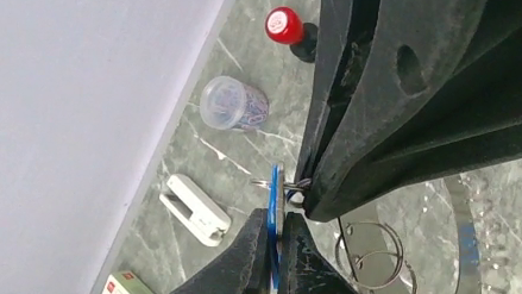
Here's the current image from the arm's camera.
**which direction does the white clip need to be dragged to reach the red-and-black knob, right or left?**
Right.

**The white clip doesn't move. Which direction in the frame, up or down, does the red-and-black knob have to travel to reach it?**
Down.

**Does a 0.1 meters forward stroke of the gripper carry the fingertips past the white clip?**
No.

